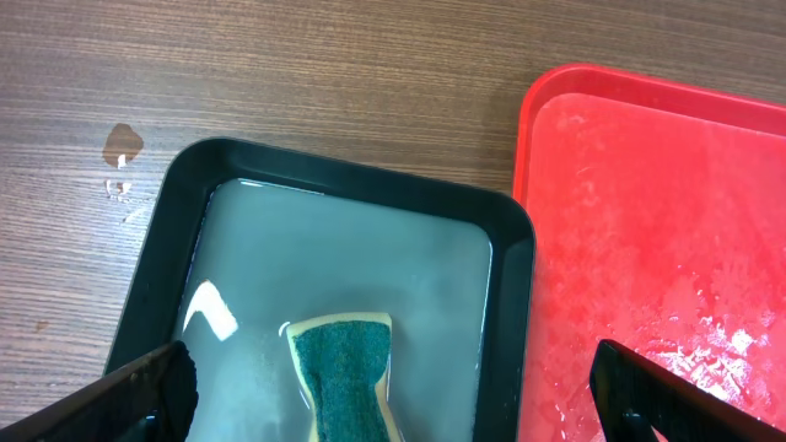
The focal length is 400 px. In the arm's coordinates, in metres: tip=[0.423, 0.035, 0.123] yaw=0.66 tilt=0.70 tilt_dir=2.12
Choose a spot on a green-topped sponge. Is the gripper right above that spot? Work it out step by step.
Green-topped sponge: pixel (339, 343)
Where the gripper would land: (372, 339)
Offset right in the picture ≈ -0.016 m
Offset up in the picture ≈ -0.001 m
Picture right, in the arm's axes = (cos(yaw), sin(yaw)) = (cos(0.66), sin(0.66)) = (0.790, 0.613)
Picture up, in the arm's axes = (-sin(yaw), cos(yaw)) = (-0.613, 0.790)
Move = offset right × picture right + offset up × picture up = -0.016 × (0.790, 0.613) + (-0.001) × (-0.613, 0.790) = (-0.012, -0.011) m
Goal = tip + move = (0.423, 0.035) + (-0.012, -0.011) = (0.411, 0.024) m
Length of the move = √((-0.012)² + (-0.011)²) = 0.016 m
Lined up (within 0.02 m)? 0.016 < 0.02, so yes
